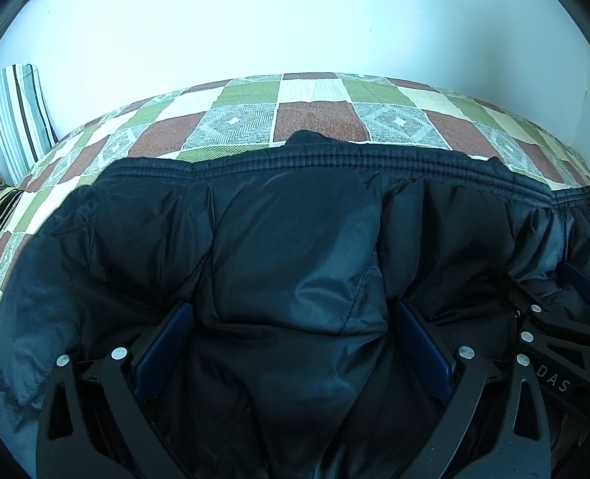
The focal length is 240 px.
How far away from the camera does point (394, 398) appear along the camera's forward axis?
73 mm

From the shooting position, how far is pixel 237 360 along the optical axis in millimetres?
86

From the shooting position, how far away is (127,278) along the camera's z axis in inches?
3.75

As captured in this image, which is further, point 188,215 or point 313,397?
point 188,215

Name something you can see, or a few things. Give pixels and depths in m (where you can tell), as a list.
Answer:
- striped pillow (16, 116)
- black padded jacket (293, 238): 0.099 m

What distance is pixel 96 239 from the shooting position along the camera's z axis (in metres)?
0.090

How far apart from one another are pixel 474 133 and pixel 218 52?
1.582 feet

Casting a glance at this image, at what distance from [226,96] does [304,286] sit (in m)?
0.333

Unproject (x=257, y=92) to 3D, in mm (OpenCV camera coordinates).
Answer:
(-56, -219, 299)

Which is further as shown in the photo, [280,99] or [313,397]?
[280,99]

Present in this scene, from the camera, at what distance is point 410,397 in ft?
0.232

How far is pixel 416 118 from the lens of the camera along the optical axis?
0.237 metres

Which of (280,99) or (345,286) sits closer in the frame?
(345,286)

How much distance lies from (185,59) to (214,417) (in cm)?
57.7

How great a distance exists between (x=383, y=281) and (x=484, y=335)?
0.223 ft

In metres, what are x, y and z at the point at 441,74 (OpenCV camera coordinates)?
(0.312, -0.348, 0.335)

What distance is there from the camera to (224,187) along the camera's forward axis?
118mm

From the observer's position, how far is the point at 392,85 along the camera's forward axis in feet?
1.036
